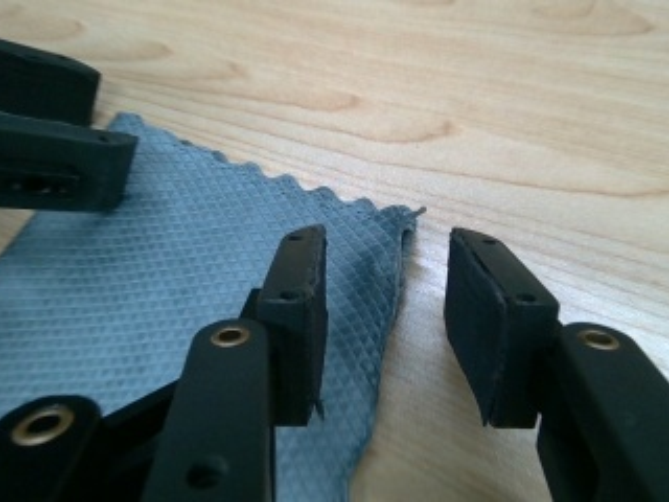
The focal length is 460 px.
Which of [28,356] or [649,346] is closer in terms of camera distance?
[649,346]

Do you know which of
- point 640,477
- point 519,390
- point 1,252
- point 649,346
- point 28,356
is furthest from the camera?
point 1,252

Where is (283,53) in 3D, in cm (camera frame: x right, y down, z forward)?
(-1.9, -7.4, 16.9)

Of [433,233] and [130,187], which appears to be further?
[130,187]

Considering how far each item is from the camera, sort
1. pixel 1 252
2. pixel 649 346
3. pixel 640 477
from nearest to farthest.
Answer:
pixel 640 477 → pixel 649 346 → pixel 1 252

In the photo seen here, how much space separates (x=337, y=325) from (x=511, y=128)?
8.5cm

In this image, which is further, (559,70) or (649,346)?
(559,70)

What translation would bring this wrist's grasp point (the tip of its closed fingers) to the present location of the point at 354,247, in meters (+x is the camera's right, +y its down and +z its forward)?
(-0.008, -0.007, -0.004)

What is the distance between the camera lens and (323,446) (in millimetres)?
103

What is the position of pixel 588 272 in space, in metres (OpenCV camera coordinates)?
(0.065, 0.006, 0.113)

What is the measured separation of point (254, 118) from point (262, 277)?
70 mm

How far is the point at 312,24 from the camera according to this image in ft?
0.570

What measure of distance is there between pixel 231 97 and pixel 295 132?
0.031m

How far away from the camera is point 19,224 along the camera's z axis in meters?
0.154

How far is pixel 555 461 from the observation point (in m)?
0.065

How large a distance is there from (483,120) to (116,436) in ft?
0.419

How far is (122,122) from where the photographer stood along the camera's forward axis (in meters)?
0.158

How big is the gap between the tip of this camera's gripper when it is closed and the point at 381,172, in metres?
0.040

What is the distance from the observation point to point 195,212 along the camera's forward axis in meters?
0.136

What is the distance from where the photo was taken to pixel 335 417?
0.348ft

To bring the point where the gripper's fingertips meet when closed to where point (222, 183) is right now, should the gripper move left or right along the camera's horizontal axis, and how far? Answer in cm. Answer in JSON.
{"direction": "left", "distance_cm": 4.6}

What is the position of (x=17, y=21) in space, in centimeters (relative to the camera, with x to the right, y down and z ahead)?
(-14.2, -10.3, 20.8)

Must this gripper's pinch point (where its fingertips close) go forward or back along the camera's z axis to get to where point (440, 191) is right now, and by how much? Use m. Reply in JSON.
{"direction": "forward", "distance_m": 0.020}

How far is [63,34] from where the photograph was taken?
7.80 inches

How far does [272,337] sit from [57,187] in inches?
3.56

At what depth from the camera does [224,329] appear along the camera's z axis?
71mm

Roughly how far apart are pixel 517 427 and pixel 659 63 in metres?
0.131
